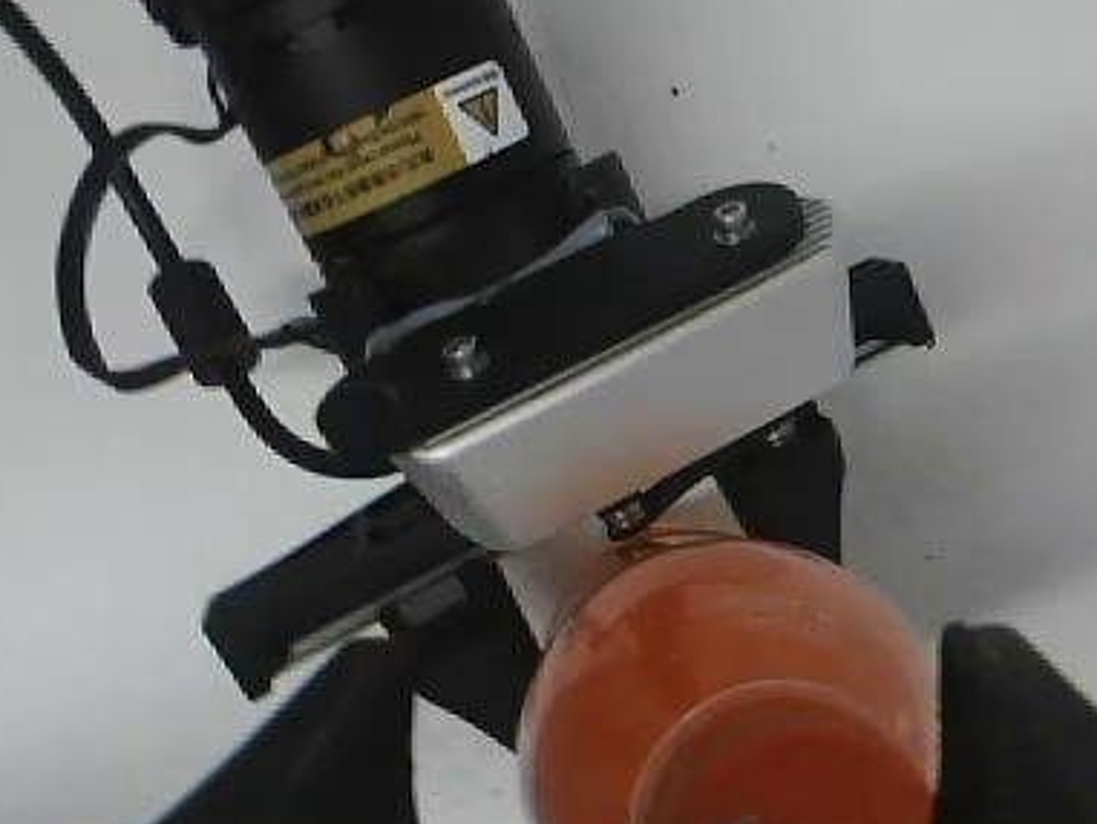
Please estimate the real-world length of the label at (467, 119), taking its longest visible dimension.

approximately 1.8 inches

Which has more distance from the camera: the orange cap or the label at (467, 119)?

the label

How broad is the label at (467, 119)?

approximately 0.6 inches

